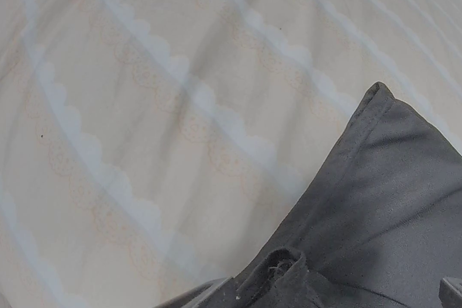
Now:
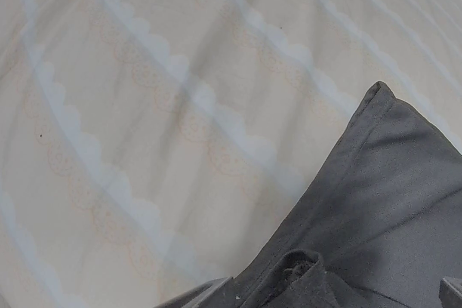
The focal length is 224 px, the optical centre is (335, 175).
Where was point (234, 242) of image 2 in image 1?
[234, 242]
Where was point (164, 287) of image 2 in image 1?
[165, 286]
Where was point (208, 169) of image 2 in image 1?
[208, 169]
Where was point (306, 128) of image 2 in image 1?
[306, 129]
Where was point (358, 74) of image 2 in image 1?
[357, 74]
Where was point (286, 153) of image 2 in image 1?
[285, 154]
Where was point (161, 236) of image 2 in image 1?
[162, 236]
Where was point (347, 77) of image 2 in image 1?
[346, 77]
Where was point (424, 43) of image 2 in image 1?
[423, 44]
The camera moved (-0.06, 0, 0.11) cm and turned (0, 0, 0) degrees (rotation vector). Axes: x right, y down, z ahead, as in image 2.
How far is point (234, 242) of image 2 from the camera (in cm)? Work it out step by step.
Match in image 1: (234, 242)
Lens distortion: too large to triangulate
Estimated depth ≈ 12.1 cm
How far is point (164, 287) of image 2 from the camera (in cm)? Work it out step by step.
Match in image 1: (165, 286)
Lens distortion: too large to triangulate
Estimated depth ≈ 9.8 cm
